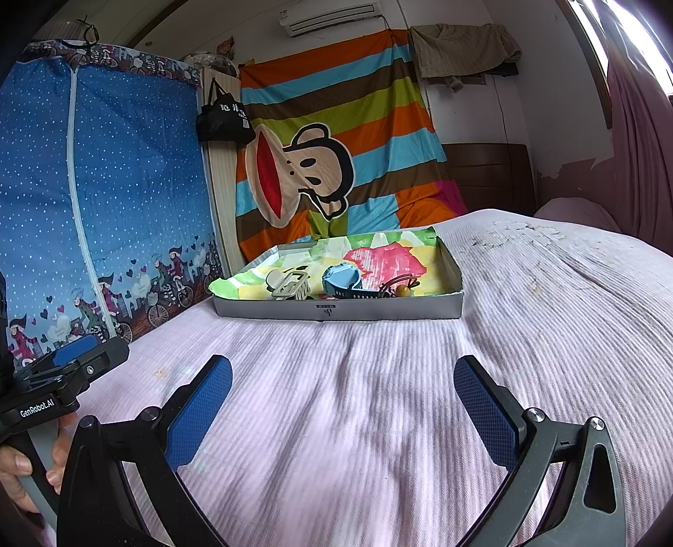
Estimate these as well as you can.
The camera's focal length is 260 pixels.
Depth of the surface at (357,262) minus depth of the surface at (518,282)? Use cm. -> The surface at (357,262) is farther by 20.1 centimetres.
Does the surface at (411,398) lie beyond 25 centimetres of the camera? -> no
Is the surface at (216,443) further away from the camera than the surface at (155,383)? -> no
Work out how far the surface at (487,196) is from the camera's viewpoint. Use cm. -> Depth: 143.9 centimetres.
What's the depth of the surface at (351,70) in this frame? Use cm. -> 141.2 centimetres, roughly.
